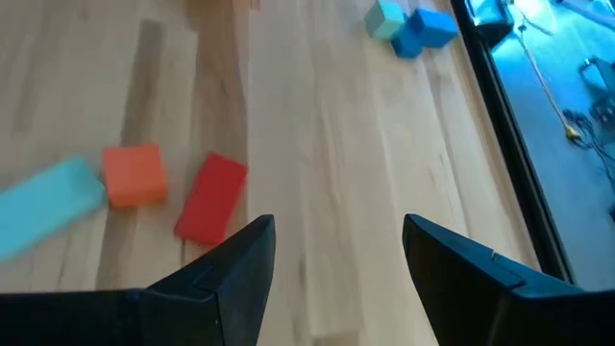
The side of the image the red block at <212, 196> must move toward to reach the teal bar is the left.
The orange block at <135, 175> is offset from the red block at <212, 196>, in the camera's directions, by 0.04m to the left, 0.01m up and 0.03m back.
